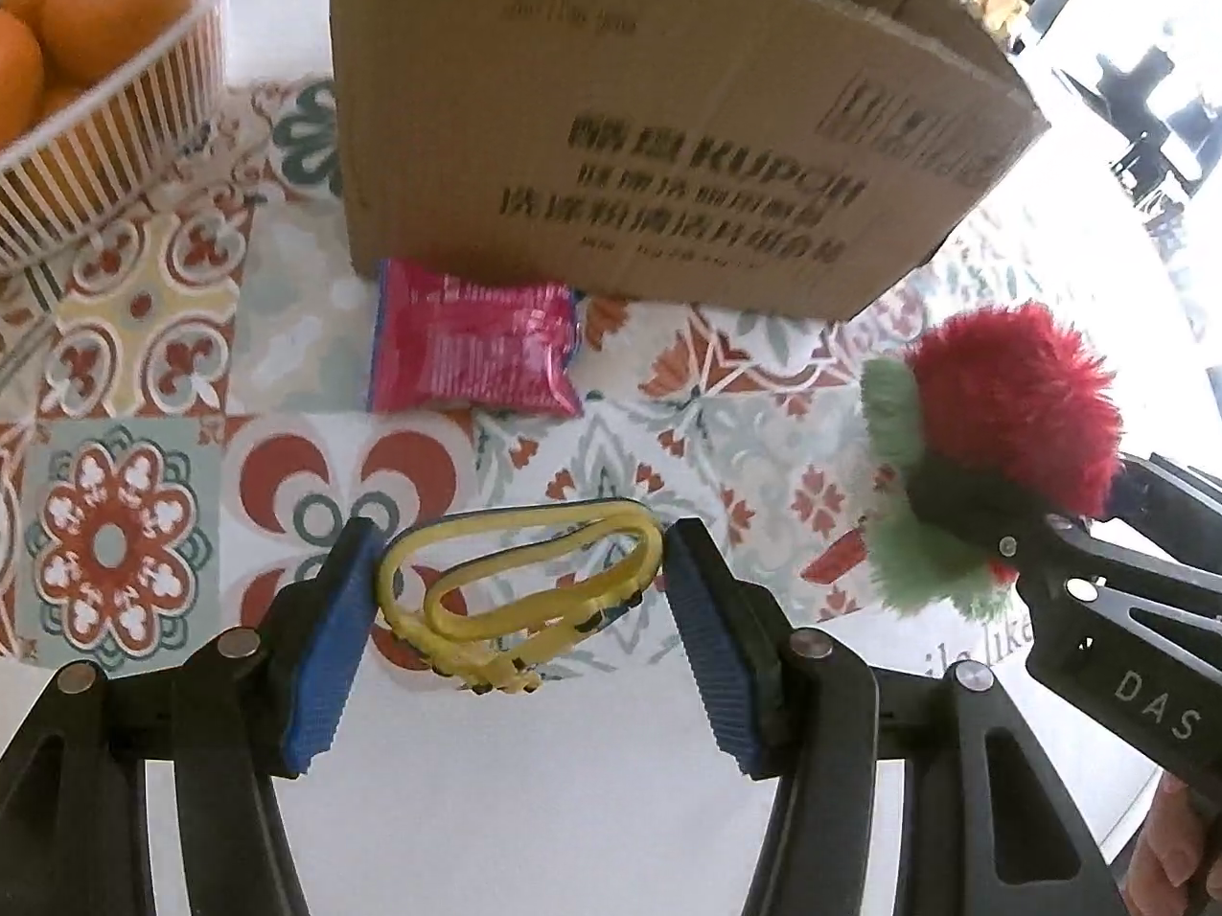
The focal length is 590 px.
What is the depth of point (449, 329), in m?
0.20
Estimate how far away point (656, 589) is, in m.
0.20
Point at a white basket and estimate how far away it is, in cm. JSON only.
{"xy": [90, 160], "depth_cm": 18.5}
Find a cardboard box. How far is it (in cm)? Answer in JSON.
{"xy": [617, 64], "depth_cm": 13.3}
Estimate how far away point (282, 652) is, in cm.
7.5
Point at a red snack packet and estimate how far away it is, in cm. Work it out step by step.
Location: (452, 341)
Endpoints: (375, 335), (577, 340)
Apparent size = sqrt((577 - 375)^2 + (340 - 335)^2) = 202 px
True size: about 7.4 cm
Depth = focal length * true size / apparent size = 590 * 7.4 / 202 = 21.6 cm
